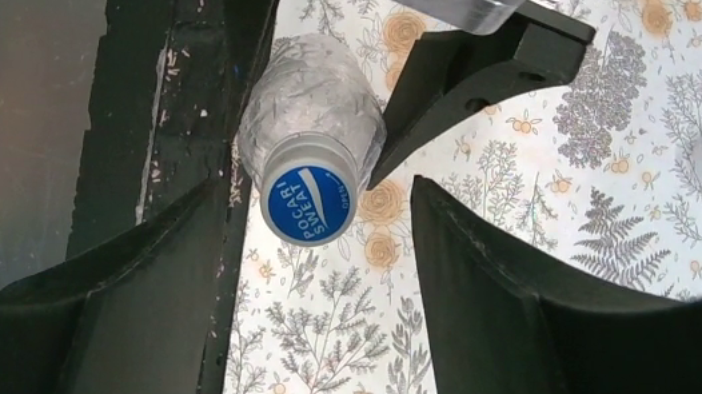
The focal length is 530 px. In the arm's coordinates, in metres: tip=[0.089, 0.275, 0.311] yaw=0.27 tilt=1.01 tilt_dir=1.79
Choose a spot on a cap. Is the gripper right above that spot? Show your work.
Cap: pixel (310, 184)
Going straight down, the gripper lands at: (317, 188)
Gap right in the picture ≈ -0.002 m
Gap up in the picture ≈ 0.001 m
Picture right, in the arm's axes = (cos(yaw), sin(yaw)) = (cos(0.27), sin(0.27)) = (0.964, 0.267)
Picture up, in the arm's axes = (-sin(yaw), cos(yaw)) = (-0.267, 0.964)
Move = gap right · picture right + gap up · picture up = -0.002 · (0.964, 0.267) + 0.001 · (-0.267, 0.964) = (-0.002, 0.000) m
New position = tip + move = (0.089, 0.275) + (-0.002, 0.000) = (0.087, 0.275) m
Length of the move = √((-0.002)² + 0.000²) = 0.002 m
Lined up (within 0.02 m)? 0.002 < 0.02, so yes
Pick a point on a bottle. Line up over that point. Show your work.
Bottle: pixel (312, 128)
Going straight down, the gripper lands at: (317, 188)
Gap right in the picture ≈ 0.001 m
Gap up in the picture ≈ 0.022 m
Picture right, in the arm's axes = (cos(yaw), sin(yaw)) = (cos(0.27), sin(0.27)) = (0.964, 0.267)
Picture up, in the arm's axes = (-sin(yaw), cos(yaw)) = (-0.267, 0.964)
Move = gap right · picture right + gap up · picture up = 0.001 · (0.964, 0.267) + 0.022 · (-0.267, 0.964) = (-0.005, 0.021) m
New position = tip + move = (0.089, 0.275) + (-0.005, 0.021) = (0.084, 0.296) m
Length of the move = √((-0.005)² + 0.021²) = 0.022 m
Lined up to begin with (within 0.02 m)? 0.022 ≥ 0.02, so no
